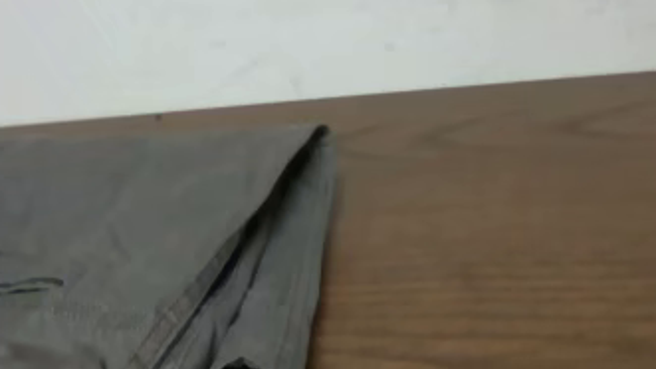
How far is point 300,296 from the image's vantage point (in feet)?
1.066

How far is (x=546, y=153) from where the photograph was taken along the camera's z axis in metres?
0.473

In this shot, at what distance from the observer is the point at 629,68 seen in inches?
22.58

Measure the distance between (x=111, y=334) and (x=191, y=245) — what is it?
5.9 cm

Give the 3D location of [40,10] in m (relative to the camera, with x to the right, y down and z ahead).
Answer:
(-0.237, -0.143, 0.565)

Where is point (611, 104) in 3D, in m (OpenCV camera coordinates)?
(0.242, -0.069, 0.532)

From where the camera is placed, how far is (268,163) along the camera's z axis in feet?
1.214

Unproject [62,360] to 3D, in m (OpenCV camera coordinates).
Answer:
(-0.107, 0.071, 0.267)

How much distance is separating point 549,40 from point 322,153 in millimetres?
269

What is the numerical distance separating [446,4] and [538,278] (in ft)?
0.934

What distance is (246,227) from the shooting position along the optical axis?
36.1cm

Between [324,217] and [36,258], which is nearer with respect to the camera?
[36,258]

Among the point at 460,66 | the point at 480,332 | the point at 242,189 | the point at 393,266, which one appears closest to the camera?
the point at 480,332

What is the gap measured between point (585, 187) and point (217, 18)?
0.332m

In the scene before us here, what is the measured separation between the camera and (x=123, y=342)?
0.275 metres

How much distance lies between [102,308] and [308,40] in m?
0.341

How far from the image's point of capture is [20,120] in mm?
619

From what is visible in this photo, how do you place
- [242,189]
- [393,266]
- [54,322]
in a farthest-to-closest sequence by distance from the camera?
1. [393,266]
2. [242,189]
3. [54,322]

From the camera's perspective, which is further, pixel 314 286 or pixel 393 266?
pixel 393 266

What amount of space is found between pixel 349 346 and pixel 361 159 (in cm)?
19.8

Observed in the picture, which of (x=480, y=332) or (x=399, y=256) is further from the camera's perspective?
(x=399, y=256)

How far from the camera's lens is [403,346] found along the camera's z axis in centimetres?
32.3

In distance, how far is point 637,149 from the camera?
463mm
